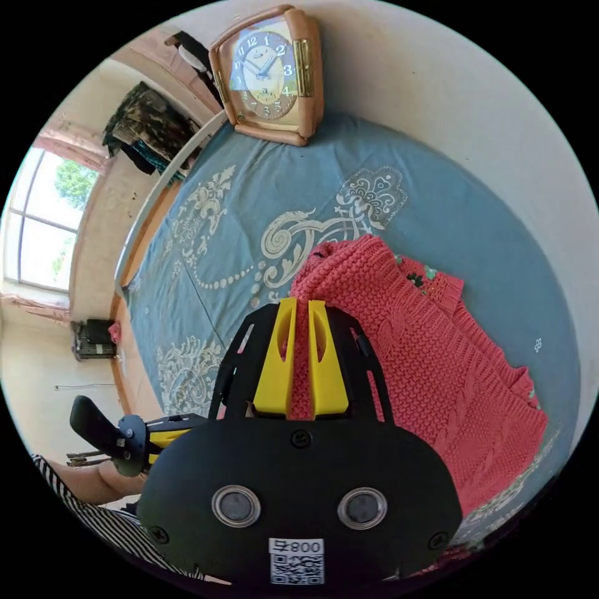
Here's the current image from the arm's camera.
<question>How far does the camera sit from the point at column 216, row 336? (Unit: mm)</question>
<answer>310 mm</answer>
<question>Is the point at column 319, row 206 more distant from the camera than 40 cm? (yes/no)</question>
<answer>no</answer>
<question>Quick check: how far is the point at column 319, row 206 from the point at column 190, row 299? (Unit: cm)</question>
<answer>33.2 cm</answer>
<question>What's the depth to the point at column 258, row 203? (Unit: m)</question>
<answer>0.298 m</answer>
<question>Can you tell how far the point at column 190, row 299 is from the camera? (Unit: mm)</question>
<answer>350 mm</answer>
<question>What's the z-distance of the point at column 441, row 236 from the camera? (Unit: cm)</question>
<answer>17.9 cm</answer>
